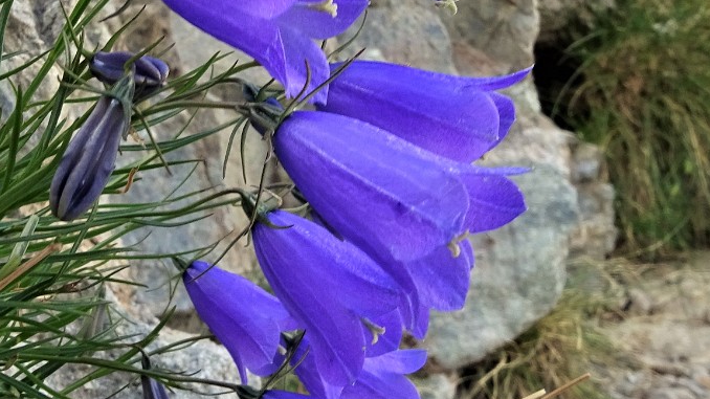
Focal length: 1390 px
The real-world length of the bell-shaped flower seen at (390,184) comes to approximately 3 centimeters.
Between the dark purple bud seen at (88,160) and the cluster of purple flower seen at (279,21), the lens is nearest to the dark purple bud.
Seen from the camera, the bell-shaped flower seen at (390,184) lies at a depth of 16 centimeters.
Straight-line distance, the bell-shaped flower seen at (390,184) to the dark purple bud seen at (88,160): 4 centimeters.
